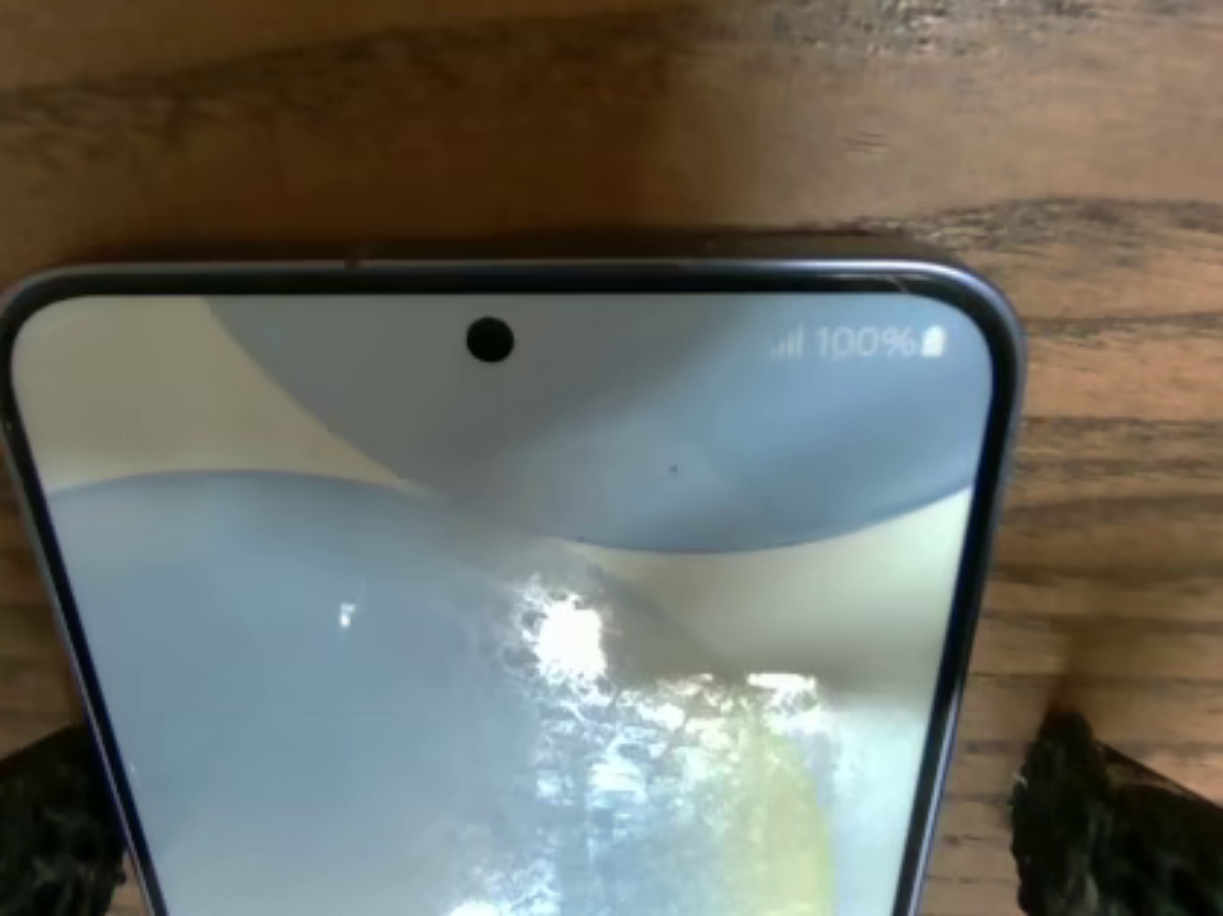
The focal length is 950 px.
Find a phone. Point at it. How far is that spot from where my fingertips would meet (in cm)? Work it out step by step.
Where the fingertips would meet: at (576, 780), depth ≈ 9.5 cm
Phone: at (515, 526), depth ≈ 7.8 cm
Forward = object depth - fingertip depth = 7.8 - 9.5 = -1.7 cm
Right of the fingertips ≈ -0.5 cm
Down from the fingertips ≈ -2.7 cm
Straight-line distance = sqrt(forward^2 + right^2 + down^2) = sqrt((-1.7)^2 + (-0.5)^2 + (-2.7)^2) = 3.2 cm
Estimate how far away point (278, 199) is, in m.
0.072
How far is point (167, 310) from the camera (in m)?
0.073
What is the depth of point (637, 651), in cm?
8.3
